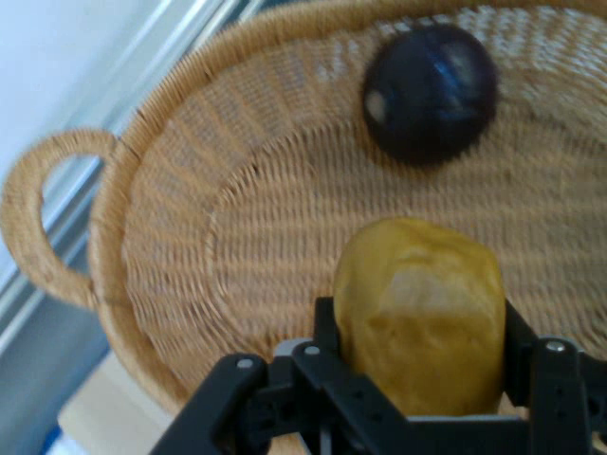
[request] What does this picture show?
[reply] A black gripper holds a shiny yellow-brown object over a woven basket that also has a dark purple, round object in it.
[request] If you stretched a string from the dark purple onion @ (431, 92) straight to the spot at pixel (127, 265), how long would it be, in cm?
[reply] 20.3 cm
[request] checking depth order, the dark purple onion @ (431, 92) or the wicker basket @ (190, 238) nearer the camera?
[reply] the dark purple onion
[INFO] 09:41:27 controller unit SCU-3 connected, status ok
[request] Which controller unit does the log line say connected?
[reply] SCU-3
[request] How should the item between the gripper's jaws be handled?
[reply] Hold it gently but firmly so it isn't crushed or dropped.
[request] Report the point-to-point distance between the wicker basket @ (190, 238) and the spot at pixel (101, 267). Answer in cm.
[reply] 7.2 cm
